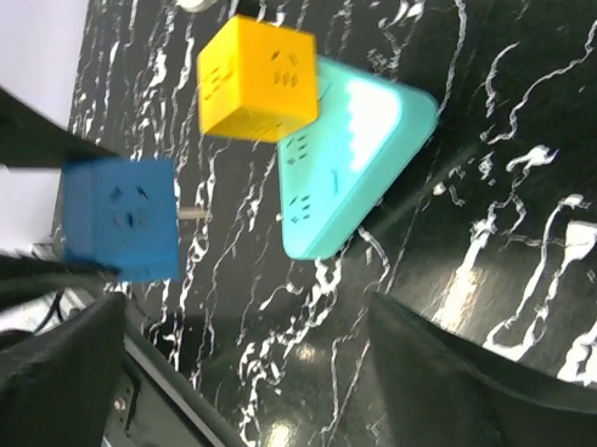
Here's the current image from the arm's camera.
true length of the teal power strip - 127mm
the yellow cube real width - 79mm
